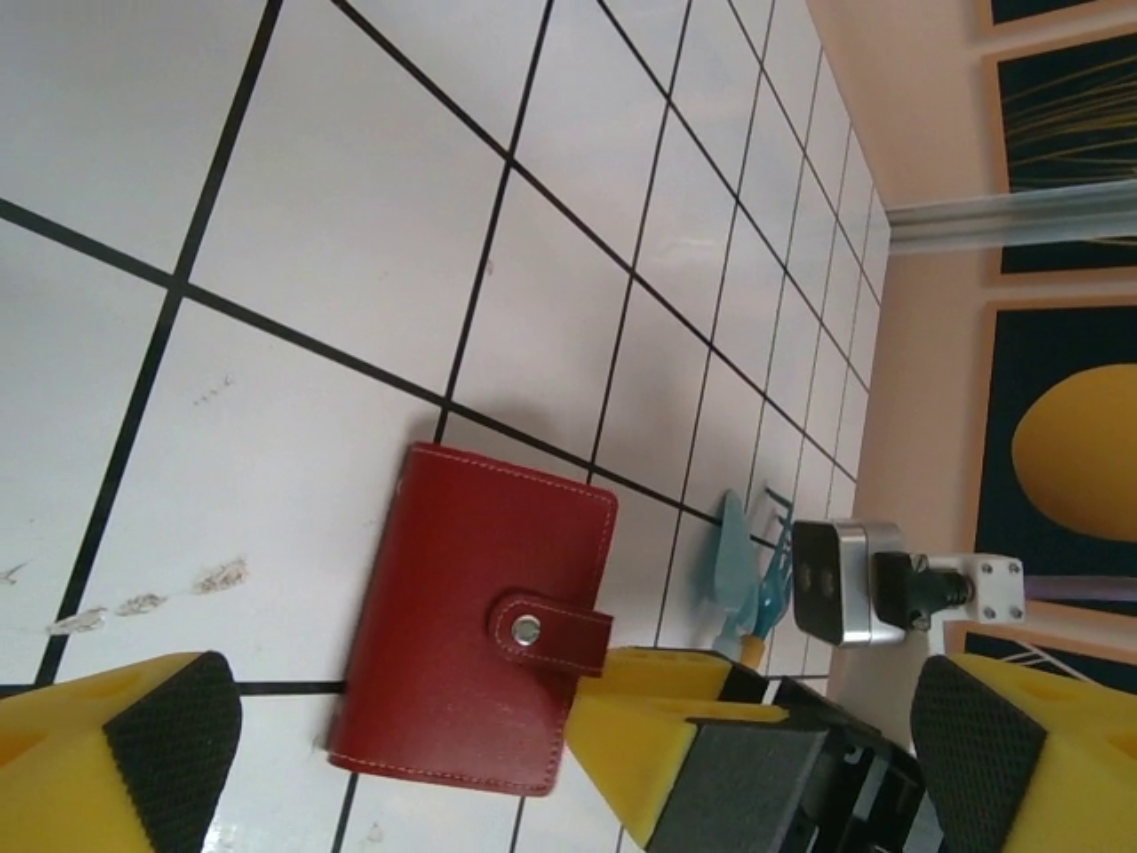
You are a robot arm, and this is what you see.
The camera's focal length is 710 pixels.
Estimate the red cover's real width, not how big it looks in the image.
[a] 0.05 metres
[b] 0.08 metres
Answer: b
